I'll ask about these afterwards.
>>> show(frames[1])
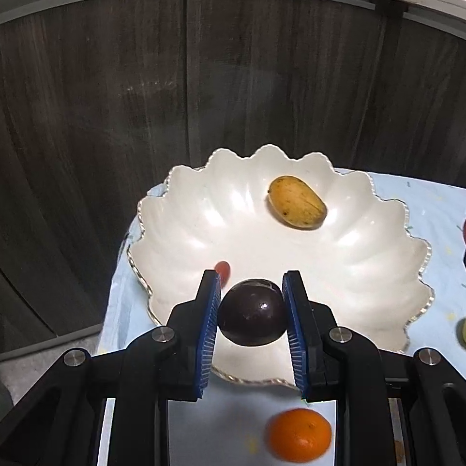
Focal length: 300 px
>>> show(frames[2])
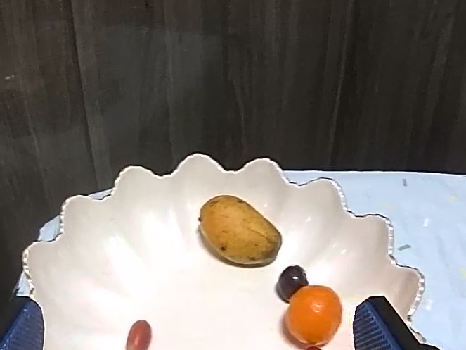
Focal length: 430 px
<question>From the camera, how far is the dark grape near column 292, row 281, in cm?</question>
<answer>33</answer>
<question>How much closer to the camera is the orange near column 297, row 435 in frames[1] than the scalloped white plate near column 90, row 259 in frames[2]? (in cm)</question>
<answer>19</answer>
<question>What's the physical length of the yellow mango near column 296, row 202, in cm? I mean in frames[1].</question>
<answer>8</answer>
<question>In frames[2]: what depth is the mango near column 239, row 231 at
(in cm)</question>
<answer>36</answer>
